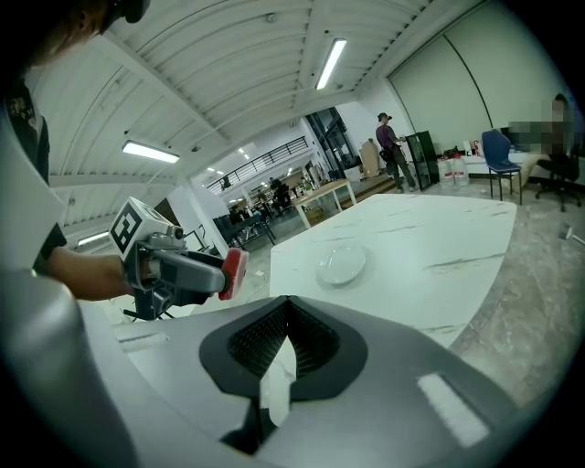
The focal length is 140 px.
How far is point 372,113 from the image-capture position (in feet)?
9.534

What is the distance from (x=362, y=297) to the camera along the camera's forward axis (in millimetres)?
235

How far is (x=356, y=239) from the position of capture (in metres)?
0.443

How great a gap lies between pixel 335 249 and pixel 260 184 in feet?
15.951

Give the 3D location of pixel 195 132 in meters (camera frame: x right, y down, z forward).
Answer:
(-1.899, -1.932, 2.056)

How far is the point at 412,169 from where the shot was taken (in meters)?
2.380

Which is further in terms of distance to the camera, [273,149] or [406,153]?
[273,149]

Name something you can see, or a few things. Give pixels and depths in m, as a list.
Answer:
- plate (341, 265): 0.345 m

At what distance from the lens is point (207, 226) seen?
3445mm

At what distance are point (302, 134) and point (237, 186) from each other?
10.251 ft

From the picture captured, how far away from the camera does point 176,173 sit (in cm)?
299.7

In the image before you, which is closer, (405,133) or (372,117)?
(405,133)

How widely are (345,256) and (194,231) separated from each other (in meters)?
3.300

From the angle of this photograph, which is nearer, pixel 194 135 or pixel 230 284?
pixel 230 284

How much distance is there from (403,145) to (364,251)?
3.868 meters

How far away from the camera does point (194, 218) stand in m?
3.729

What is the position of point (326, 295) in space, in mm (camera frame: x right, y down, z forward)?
(78, 145, 284)

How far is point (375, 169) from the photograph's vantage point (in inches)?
154.02
